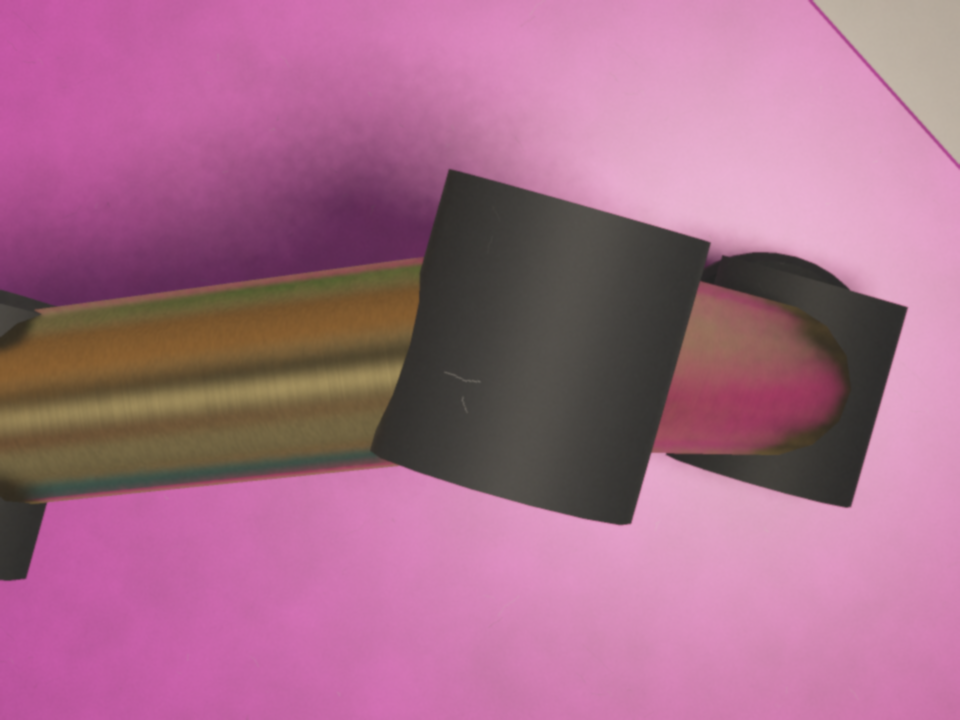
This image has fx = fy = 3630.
(1) Compare the depth of the spot at (x=820, y=1) and the spot at (x=311, y=255); which is closer to the camera?
Solution: The spot at (x=311, y=255)
(2) In this picture, how far from the camera is the spot at (x=754, y=639), in meters?
Solution: 1.73 meters
(3) distance camera the spot at (x=318, y=323)
Measure in meters.
Solution: 1.10 meters
(4) Please report the distance between the lens and the spot at (x=225, y=491). Measure in meters.
Solution: 1.73 meters
(5) What distance is there between the spot at (x=820, y=1) and the spot at (x=225, y=491), in meters?
Solution: 0.91 meters
(6) How far does the camera sit from the spot at (x=74, y=407), in meters?
Solution: 1.15 meters
(7) Depth estimate for the spot at (x=936, y=625), please. Measure in meters.
Solution: 1.73 meters
(8) How far would I have to move to get from the spot at (x=936, y=625) to the spot at (x=754, y=639) in a straight line, in meters?
Solution: 0.09 meters
